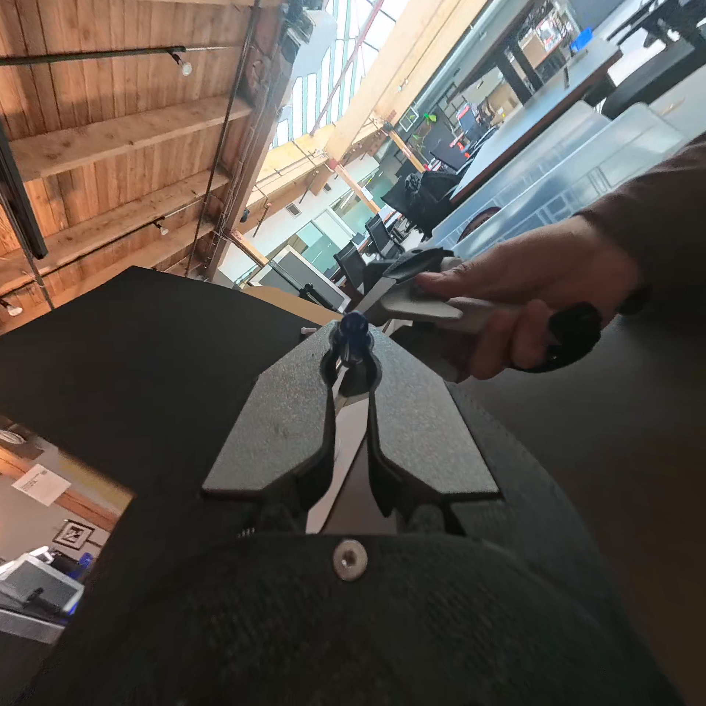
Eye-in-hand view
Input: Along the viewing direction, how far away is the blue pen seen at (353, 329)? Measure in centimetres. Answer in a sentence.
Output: The depth of the blue pen seen at (353, 329) is 12.2 cm.
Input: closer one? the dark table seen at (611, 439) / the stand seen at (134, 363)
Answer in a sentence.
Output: The nearer to the camera, of the dark table seen at (611, 439) and the stand seen at (134, 363), is the dark table.
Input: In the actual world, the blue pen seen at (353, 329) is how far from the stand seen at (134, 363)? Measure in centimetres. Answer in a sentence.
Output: From the blue pen seen at (353, 329) to the stand seen at (134, 363) it is 37.0 cm.
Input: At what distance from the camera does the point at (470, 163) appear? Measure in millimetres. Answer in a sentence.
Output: The distance between the lens and the point at (470, 163) is 2085 mm.
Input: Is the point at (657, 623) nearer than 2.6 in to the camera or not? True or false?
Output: False.
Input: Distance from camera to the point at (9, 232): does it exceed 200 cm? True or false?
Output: True.
